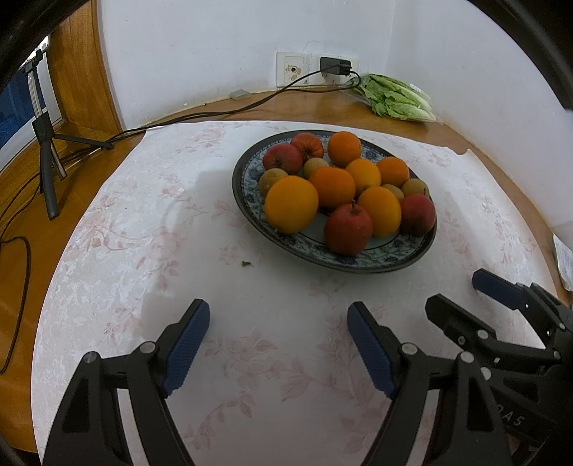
est. distance the surface at [222, 165] to the surface at [375, 332]: 19.4 cm
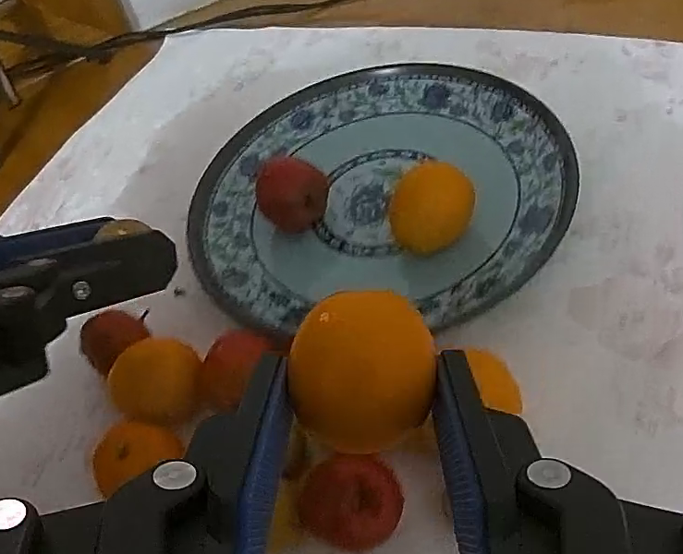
est. distance the surface at [376, 295] to the surface at [184, 235]: 18.7 cm
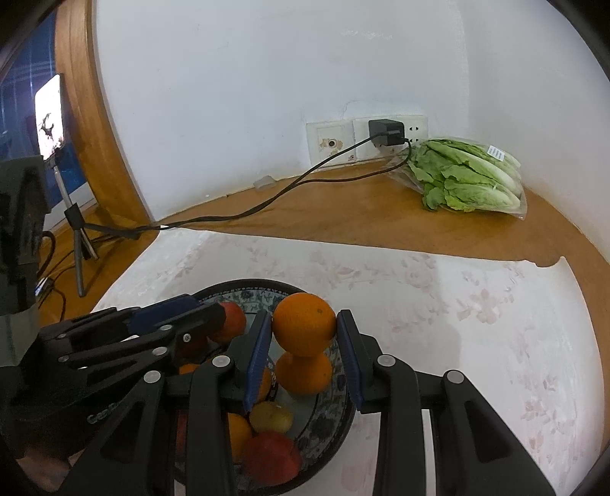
est. distance the surface at [434, 181] to the surface at [402, 78]: 24.5 cm
